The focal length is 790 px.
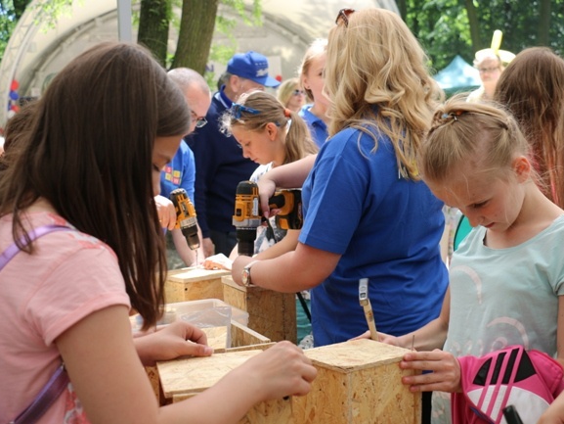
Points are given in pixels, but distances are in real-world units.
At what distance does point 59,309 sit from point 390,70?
163 centimetres

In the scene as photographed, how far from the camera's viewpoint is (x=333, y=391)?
2.02m

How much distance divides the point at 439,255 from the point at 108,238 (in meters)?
1.62

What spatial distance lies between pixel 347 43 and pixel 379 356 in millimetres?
1210

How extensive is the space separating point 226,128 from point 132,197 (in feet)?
13.6

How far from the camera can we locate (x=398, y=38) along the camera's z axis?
109 inches

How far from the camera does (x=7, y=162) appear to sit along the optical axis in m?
2.51

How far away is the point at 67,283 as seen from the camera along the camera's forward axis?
147cm

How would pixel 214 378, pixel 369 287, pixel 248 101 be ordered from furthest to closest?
pixel 248 101 > pixel 369 287 > pixel 214 378

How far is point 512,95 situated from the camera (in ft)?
11.4

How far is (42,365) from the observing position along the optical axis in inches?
59.7

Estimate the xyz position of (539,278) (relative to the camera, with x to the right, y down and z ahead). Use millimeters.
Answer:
(711, 184, 2172)

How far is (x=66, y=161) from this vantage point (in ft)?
5.24

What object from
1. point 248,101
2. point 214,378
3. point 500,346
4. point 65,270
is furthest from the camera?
point 248,101

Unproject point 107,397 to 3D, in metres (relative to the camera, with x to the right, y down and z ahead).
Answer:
(-0.33, 0.35, 1.48)

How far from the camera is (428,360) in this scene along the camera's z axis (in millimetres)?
2051

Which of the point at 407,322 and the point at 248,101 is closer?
the point at 407,322

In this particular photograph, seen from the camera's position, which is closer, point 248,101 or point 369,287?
point 369,287

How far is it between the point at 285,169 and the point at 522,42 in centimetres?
2777

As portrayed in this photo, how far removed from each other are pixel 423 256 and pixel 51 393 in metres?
1.60

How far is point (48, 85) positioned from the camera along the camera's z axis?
1740mm

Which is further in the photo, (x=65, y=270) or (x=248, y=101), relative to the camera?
(x=248, y=101)

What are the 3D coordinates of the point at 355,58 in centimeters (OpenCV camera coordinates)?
(26, -54, 274)
